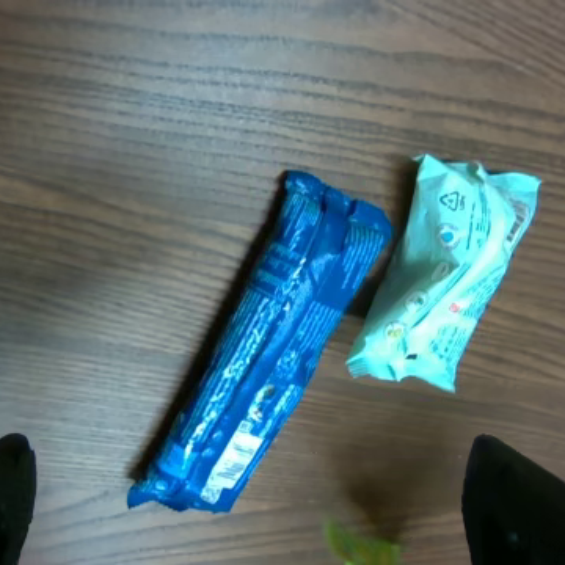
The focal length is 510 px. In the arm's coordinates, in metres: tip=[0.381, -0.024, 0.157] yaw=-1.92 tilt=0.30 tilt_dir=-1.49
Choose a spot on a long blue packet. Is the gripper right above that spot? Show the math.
Long blue packet: at (331, 229)
Spot straight below the gripper: (148, 246)
Gap right in the picture: about 0.086 m
Gap up in the picture: about 0.008 m
Picture right, in the arm's axes = (cos(yaw), sin(yaw)) = (cos(-1.92), sin(-1.92)) = (-0.342, -0.940)
Picture up, in the arm's axes = (-sin(yaw), cos(yaw)) = (0.940, -0.342)
Move = gap right * picture right + gap up * picture up = 0.086 * (-0.342, -0.940) + 0.008 * (0.940, -0.342) = (-0.022, -0.084) m
Goal = tip + move = (0.381, -0.024) + (-0.022, -0.084) = (0.359, -0.108) m
Distance to move = sqrt((-0.022)^2 + (-0.084)^2) = 0.087 m
Lined up (within 0.02 m)? 0.087 >= 0.02, so no
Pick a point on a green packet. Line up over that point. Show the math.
Green packet: at (471, 206)
Spot straight below the gripper: (148, 246)
Gap right in the picture: about 0.152 m
Gap up in the picture: about 0.019 m
Picture right, in the arm's axes = (cos(yaw), sin(yaw)) = (cos(-1.92), sin(-1.92)) = (-0.342, -0.940)
Picture up, in the arm's axes = (-sin(yaw), cos(yaw)) = (0.940, -0.342)
Move = gap right * picture right + gap up * picture up = 0.152 * (-0.342, -0.940) + 0.019 * (0.940, -0.342) = (-0.034, -0.149) m
Goal = tip + move = (0.381, -0.024) + (-0.034, -0.149) = (0.347, -0.173) m
Distance to move = sqrt((-0.034)^2 + (-0.149)^2) = 0.153 m
Lined up before the move (within 0.02 m)? 0.153 >= 0.02, so no
